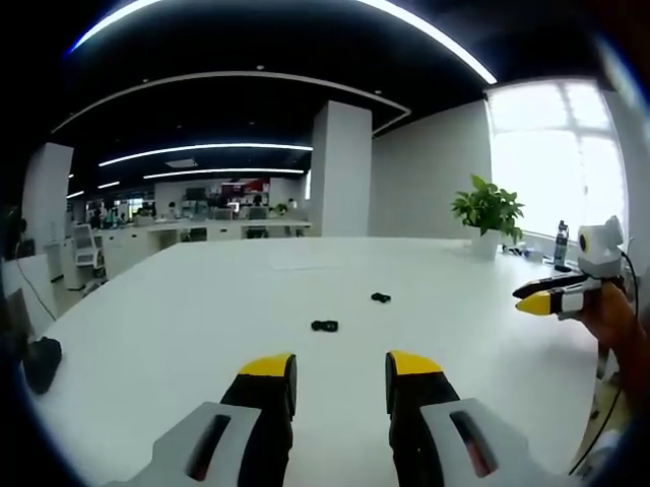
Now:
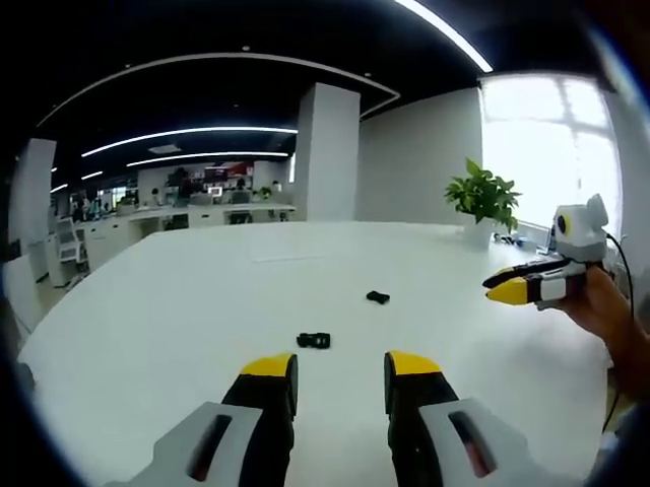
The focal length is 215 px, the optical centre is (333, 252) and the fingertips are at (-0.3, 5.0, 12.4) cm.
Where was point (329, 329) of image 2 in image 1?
[337, 319]
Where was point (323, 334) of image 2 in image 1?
[332, 321]
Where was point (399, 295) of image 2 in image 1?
[404, 301]
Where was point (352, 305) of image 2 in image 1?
[359, 307]
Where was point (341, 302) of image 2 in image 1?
[349, 305]
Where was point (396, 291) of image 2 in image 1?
[399, 297]
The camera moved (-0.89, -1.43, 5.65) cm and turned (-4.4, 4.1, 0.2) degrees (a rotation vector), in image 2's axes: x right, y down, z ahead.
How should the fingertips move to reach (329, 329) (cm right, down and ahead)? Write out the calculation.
Match in image 1: (337, 319)
Lens distortion: small
Without the rotation = (337, 319) rotated by (4.4, -4.1, -0.2) degrees = (322, 301)
Disparity in y = 301 - 329 = -28 px
Pixels from centre = 301 - 252 = 49 px
Depth = (focal length · move down - pixels from centre · move ahead) / disparity = (215 · (-1.43) - 49 · 5.65) / (-28) = (-307.45 - 276.85) / (-28) = -584.3 / (-28) = 20.9 cm
Right of the camera ≈ -0.4 cm
Down from the camera ≈ 7.8 cm
From the fingertips = (right, down, depth) - fingertips = (-0.4, 7.8, 20.9) - (-0.3, 5.0, 12.4) = (-0.1, 2.8, 8.5) cm
Is that point where the fingertips would close? no
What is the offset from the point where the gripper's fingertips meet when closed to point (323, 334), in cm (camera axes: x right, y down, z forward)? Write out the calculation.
Match in image 1: (332, 321)
Lens distortion: small
Without the rotation = (332, 321) rotated by (4.4, -4.1, -0.2) degrees = (317, 303)
Disparity in y = 303 - 334 = -31 px
Pixels from centre = 303 - 252 = 51 px
Depth = (focal length · move down - pixels from centre · move ahead) / disparity = (215 · (-1.43) - 51 · 5.65) / (-31) = (-307.45 - 288.15) / (-31) = -595.6 / (-31) = 19.2 cm
Right of the camera ≈ -1.0 cm
Down from the camera ≈ 7.7 cm
From the fingertips = (right, down, depth) - fingertips = (-1.0, 7.7, 19.2) - (-0.3, 5.0, 12.4) = (-0.7, 2.7, 6.8) cm
Is that point where the fingertips would close? no
